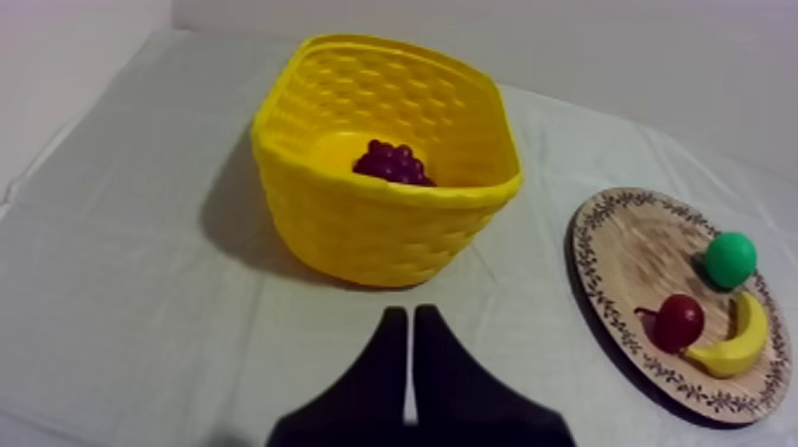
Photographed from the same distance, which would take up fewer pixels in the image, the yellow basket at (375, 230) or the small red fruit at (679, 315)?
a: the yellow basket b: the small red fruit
b

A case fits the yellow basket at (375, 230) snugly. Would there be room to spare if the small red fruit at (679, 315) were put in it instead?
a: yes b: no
a

